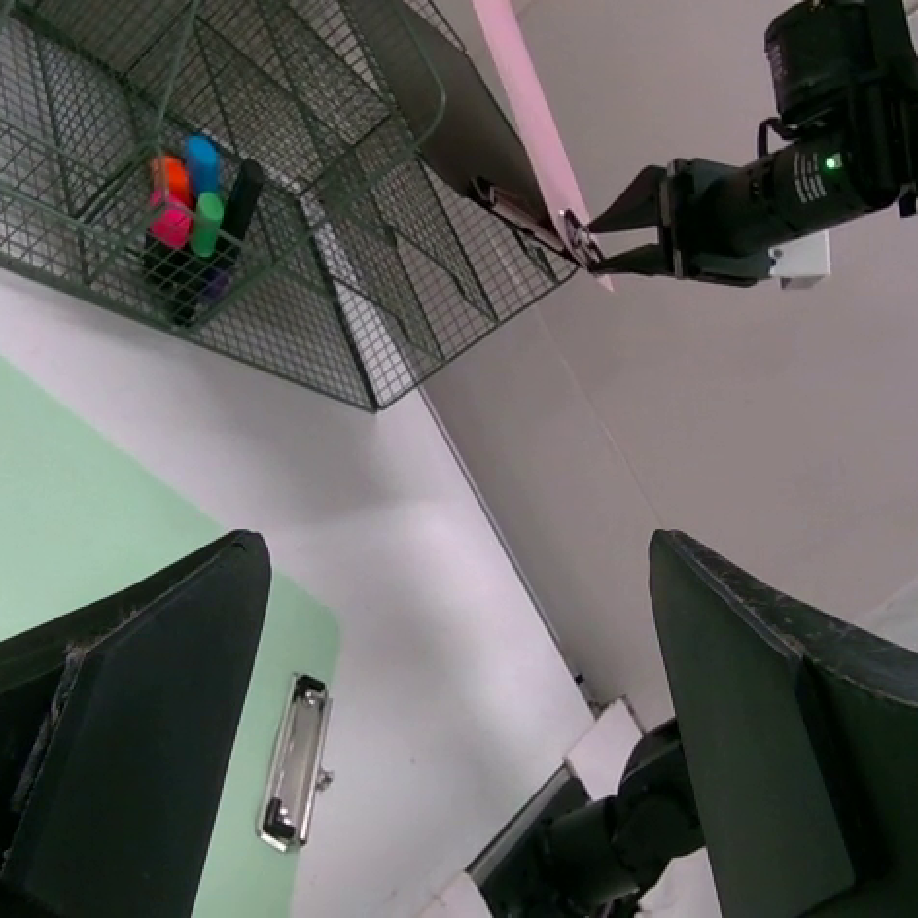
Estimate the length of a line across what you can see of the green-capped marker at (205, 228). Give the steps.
Real span ≈ 4.0 cm
Edge pixels: (200, 257), (213, 192)
Span in the image = √((213 - 200)² + (257 - 192)²) = 66 px
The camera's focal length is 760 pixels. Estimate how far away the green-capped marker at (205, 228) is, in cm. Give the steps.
Distance from the camera = focal length · real span / span in the image = 760 · 4.0 / 66 = 46.1 cm
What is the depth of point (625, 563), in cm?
82.6
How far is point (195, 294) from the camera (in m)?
0.511
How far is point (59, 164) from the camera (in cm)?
51.1
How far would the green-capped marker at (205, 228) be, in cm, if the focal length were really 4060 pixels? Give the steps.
Distance from the camera = focal length · real span / span in the image = 4060 · 4.0 / 66 = 246.1 cm
